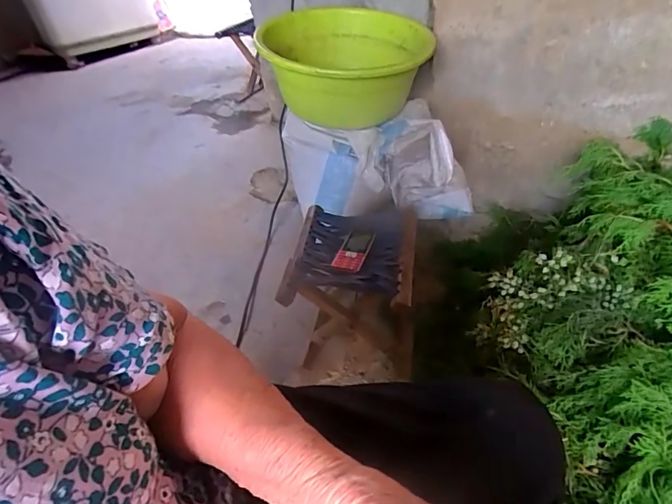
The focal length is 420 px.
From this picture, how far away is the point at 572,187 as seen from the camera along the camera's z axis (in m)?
0.94

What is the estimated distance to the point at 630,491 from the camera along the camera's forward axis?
0.53 m

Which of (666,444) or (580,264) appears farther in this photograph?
(580,264)

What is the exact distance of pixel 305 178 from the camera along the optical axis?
3.886ft

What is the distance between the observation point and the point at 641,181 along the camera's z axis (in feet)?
2.52

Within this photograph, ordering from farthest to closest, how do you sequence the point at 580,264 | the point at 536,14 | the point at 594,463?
the point at 536,14
the point at 580,264
the point at 594,463

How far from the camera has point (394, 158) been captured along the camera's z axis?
97.9 cm

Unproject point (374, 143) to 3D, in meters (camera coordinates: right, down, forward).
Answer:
(0.095, -0.260, 1.004)

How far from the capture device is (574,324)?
683 mm

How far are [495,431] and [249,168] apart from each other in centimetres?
135.1

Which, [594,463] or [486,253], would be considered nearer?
[594,463]

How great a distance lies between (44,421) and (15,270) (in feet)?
0.23

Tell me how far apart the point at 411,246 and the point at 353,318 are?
17.5 cm

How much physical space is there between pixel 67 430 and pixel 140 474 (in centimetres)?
4.7

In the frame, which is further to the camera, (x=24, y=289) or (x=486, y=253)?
(x=486, y=253)

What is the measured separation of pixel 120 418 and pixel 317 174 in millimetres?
972

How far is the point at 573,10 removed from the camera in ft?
3.02

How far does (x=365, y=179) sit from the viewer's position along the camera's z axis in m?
1.07

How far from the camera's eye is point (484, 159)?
1180 mm

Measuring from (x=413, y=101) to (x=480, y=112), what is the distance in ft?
0.60

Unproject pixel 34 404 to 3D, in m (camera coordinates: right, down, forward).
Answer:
(-0.133, 0.068, 0.192)

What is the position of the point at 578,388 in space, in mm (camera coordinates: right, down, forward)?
(368, 205, 622)

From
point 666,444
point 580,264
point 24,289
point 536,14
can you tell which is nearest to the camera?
point 24,289
